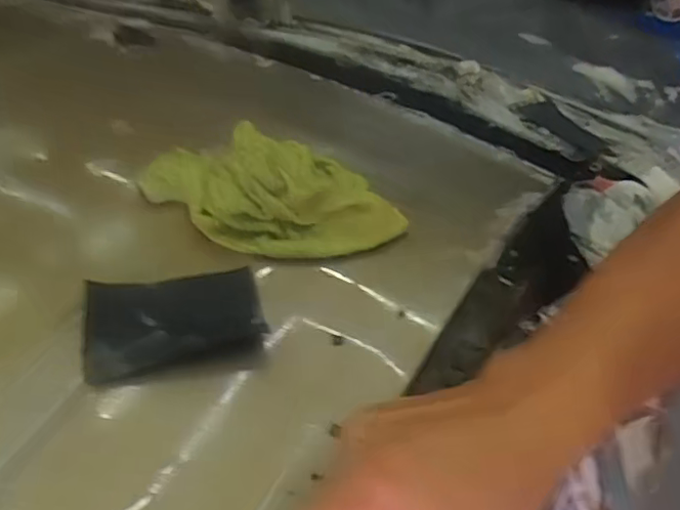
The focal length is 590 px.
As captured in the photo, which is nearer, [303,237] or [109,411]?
[109,411]

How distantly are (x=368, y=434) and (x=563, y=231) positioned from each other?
0.329 m

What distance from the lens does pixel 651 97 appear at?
1.432 meters

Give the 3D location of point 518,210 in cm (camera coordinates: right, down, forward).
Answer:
(16.7, -4.2, 55.2)

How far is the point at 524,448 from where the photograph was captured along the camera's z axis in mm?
254

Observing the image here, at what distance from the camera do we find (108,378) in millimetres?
352

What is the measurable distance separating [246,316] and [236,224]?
0.081 meters

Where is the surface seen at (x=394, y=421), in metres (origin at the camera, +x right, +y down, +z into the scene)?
(0.025, 0.077, 0.271)

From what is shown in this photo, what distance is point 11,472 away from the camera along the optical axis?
31.4 centimetres

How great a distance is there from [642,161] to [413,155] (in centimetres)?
29.3

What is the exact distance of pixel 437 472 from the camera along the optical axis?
0.818 feet

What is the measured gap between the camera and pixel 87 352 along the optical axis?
1.181 ft

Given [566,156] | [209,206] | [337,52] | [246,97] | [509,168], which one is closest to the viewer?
[209,206]

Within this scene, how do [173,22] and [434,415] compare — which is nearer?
[434,415]

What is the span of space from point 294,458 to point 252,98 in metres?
0.544

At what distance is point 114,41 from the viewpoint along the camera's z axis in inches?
28.36

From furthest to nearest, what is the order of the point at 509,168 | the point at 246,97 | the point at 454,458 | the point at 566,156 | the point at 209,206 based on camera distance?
the point at 246,97 > the point at 566,156 > the point at 509,168 > the point at 209,206 > the point at 454,458

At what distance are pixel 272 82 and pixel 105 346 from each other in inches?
18.79

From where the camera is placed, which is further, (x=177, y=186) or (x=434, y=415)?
(x=177, y=186)

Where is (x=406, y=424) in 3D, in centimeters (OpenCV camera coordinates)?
(3.0, 7.8, 26.9)

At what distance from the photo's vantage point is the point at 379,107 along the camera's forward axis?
0.675m

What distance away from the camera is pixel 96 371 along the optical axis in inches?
13.92

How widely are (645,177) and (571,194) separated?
0.136 m
